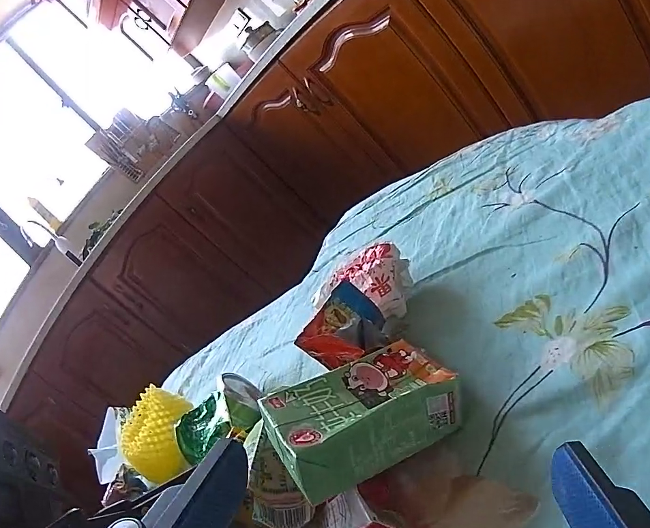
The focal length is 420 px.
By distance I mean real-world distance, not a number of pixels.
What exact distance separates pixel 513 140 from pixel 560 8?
34.8 cm

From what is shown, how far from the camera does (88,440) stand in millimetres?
1134

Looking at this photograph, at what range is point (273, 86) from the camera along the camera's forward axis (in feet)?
3.842

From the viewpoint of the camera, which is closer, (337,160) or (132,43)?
(337,160)

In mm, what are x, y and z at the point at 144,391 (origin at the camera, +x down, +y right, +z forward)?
(391, -610, 1252)

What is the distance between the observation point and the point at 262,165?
152.4 cm

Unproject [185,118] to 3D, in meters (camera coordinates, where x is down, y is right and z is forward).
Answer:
(-0.656, -0.633, 1.733)

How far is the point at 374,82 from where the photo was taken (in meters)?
0.964

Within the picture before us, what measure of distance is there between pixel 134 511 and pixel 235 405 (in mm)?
177

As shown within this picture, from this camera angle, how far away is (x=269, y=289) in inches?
59.34

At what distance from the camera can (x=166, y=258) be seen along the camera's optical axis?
133.3 cm

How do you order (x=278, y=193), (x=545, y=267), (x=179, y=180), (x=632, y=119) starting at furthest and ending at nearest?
(x=278, y=193)
(x=179, y=180)
(x=632, y=119)
(x=545, y=267)

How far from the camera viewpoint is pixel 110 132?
5.212 feet

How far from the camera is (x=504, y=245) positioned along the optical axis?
25.5 centimetres

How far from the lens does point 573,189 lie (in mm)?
237

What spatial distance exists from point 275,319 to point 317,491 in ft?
1.024

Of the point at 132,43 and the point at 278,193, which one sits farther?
the point at 132,43

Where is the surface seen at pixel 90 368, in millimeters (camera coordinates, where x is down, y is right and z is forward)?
(296, -768, 1172)

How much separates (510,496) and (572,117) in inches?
32.18

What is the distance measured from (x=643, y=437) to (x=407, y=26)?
2.898 feet

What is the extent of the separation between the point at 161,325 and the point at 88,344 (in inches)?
10.30

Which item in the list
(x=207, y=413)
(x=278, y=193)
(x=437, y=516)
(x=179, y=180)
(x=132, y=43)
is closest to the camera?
(x=437, y=516)

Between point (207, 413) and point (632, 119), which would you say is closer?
point (632, 119)
